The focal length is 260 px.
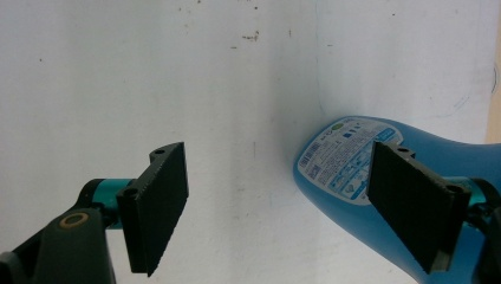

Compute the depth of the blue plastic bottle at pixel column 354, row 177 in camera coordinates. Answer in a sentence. Judging by eye, the blue plastic bottle at pixel column 354, row 177 is 164 mm from the camera.
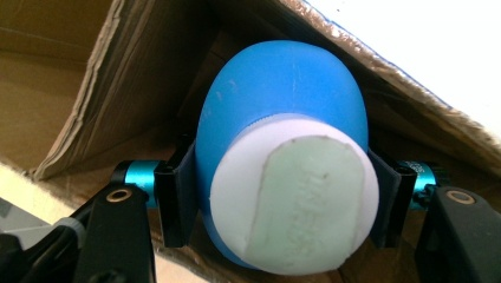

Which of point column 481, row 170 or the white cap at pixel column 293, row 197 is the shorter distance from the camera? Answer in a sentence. Of the two, point column 481, row 170 and the white cap at pixel column 293, row 197, the one nearest the camera is the white cap at pixel column 293, row 197.
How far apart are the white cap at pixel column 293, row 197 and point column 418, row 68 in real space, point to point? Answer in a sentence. The real-world distance between the white cap at pixel column 293, row 197 and point column 418, row 68 is approximately 232 mm.
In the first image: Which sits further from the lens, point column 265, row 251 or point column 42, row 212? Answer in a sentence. Between point column 42, row 212 and point column 265, row 251, the more distant from the lens is point column 265, row 251.
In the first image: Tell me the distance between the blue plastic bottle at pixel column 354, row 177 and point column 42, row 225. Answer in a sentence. The distance separating the blue plastic bottle at pixel column 354, row 177 and point column 42, row 225 is roughly 248 mm.
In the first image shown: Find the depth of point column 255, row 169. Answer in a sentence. Judging by eye, point column 255, row 169 is 240 mm from the camera.
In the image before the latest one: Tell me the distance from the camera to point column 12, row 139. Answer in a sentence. The depth at point column 12, row 139 is 196 mm.
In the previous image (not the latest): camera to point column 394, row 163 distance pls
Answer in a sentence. The estimated depth of point column 394, row 163 from the camera is 85 mm.
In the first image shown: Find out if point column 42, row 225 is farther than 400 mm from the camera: No.
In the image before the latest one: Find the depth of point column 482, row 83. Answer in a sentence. From the lens, point column 482, row 83 is about 273 mm away.
